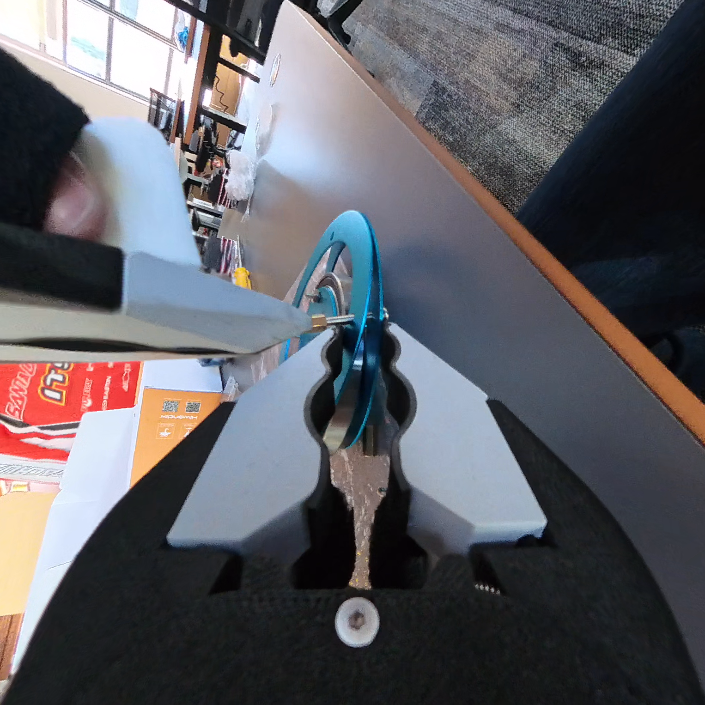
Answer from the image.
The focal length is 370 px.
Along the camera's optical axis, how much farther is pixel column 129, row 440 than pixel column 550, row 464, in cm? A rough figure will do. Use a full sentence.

The camera's distance to pixel column 129, row 440 is greater than its distance to pixel column 550, row 464 by 70 centimetres.

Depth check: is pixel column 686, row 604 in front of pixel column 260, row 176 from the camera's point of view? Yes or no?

Yes

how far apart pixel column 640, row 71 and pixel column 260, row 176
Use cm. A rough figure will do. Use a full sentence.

Measured point to point, pixel column 640, row 71 and pixel column 260, row 176 are 37 centimetres apart.

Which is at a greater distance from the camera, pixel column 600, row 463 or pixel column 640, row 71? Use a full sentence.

In this photo, of pixel column 600, row 463 and pixel column 640, row 71, the more distant one is pixel column 640, row 71.

